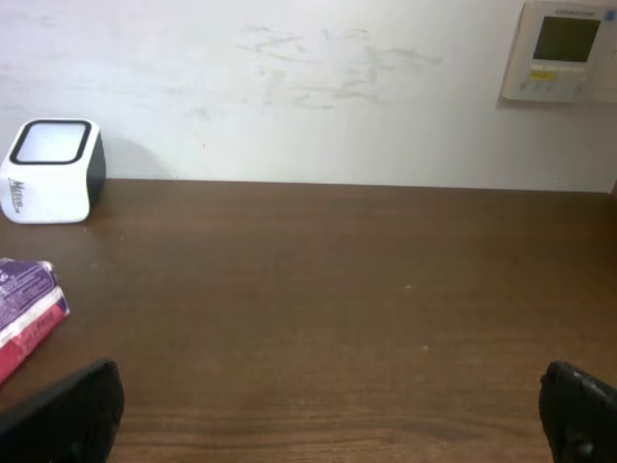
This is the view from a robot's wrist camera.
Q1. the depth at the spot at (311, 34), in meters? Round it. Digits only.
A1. 0.54

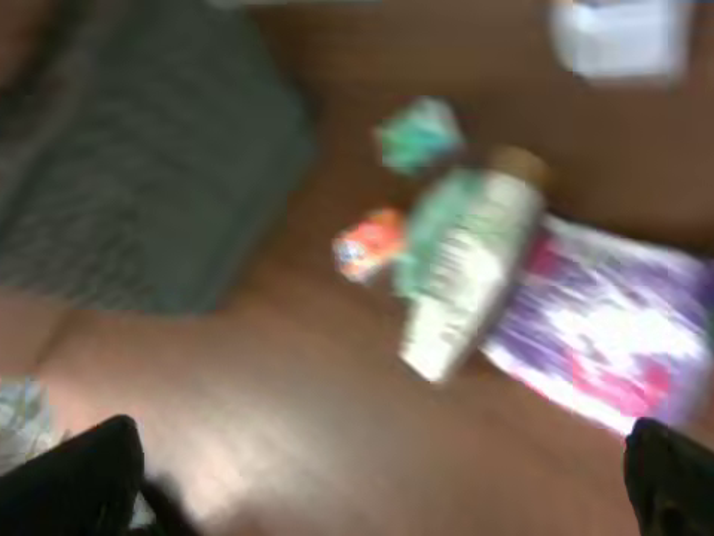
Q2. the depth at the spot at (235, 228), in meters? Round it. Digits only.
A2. 0.62

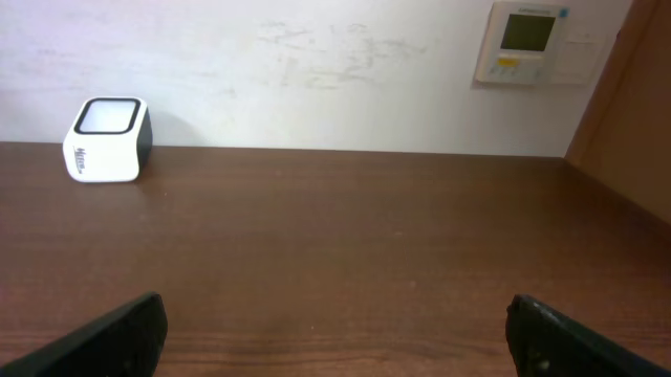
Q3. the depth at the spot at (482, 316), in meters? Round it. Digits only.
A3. 0.32

